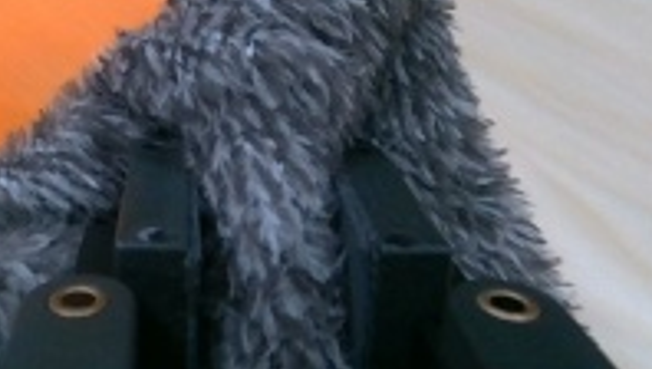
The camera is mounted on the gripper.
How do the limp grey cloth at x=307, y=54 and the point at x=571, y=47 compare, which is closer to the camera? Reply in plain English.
Of the limp grey cloth at x=307, y=54 and the point at x=571, y=47, the shallower in depth is the limp grey cloth at x=307, y=54.
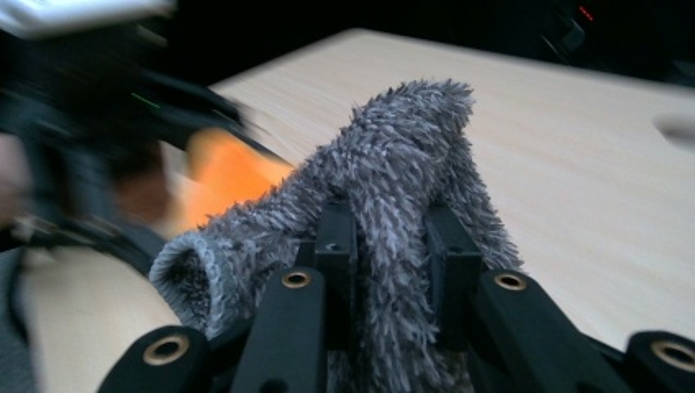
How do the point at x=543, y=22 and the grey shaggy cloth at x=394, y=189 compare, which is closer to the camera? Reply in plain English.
Of the point at x=543, y=22 and the grey shaggy cloth at x=394, y=189, the shallower in depth is the grey shaggy cloth at x=394, y=189.
